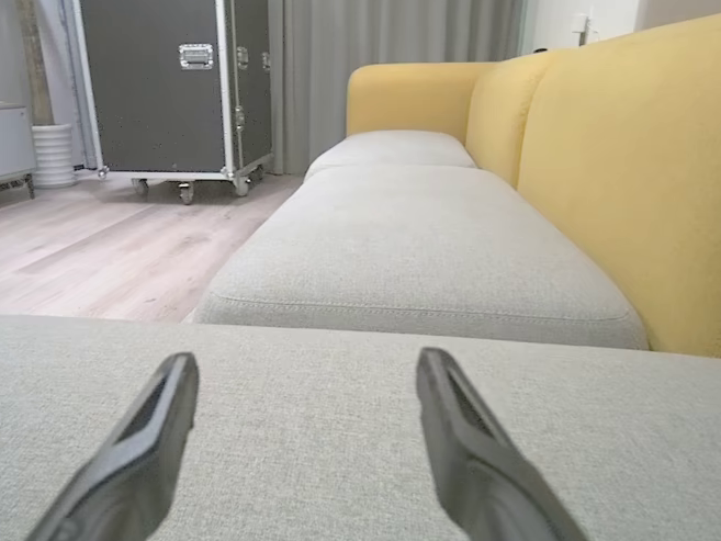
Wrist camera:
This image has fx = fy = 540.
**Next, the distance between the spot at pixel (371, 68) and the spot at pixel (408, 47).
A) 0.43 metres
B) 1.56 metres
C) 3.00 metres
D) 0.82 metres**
D

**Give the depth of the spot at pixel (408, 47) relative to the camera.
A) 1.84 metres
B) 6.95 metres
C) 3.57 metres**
C

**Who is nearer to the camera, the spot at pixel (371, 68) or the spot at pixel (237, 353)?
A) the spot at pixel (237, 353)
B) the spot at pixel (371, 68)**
A

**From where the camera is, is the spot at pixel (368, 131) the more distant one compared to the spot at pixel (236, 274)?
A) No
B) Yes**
B

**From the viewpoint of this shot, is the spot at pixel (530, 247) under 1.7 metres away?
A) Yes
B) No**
A

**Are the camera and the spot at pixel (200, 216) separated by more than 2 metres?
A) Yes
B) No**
A

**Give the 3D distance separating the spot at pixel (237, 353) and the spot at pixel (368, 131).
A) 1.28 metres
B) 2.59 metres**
B

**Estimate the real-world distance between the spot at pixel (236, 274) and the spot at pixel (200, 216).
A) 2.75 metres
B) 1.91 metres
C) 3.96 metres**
B

